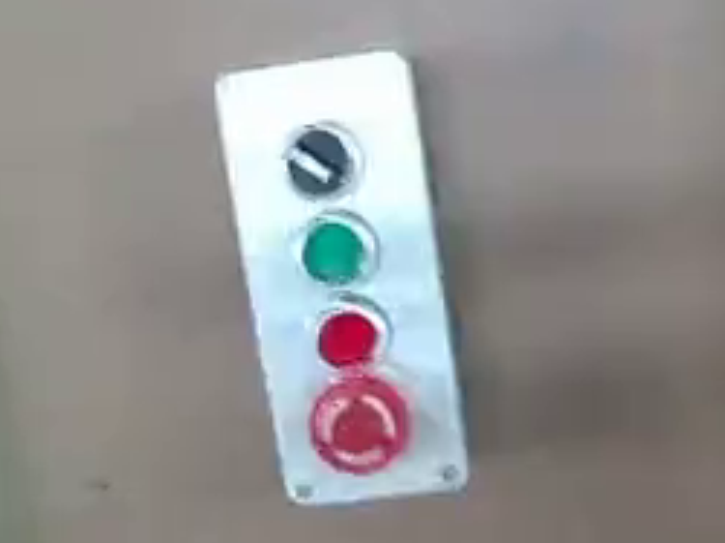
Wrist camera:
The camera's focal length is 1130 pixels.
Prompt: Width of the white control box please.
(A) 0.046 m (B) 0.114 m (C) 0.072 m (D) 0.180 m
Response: C

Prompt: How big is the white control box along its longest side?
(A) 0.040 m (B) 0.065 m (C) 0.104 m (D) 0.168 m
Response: D

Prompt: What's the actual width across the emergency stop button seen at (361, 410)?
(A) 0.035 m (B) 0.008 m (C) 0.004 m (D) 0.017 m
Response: A

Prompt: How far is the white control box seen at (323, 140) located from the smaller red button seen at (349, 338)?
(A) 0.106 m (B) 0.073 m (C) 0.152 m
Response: B

